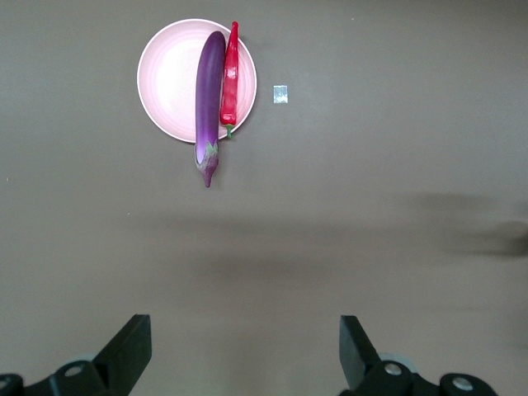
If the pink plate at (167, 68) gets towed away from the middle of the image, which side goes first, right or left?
left
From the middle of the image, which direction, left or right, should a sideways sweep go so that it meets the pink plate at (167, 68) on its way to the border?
left
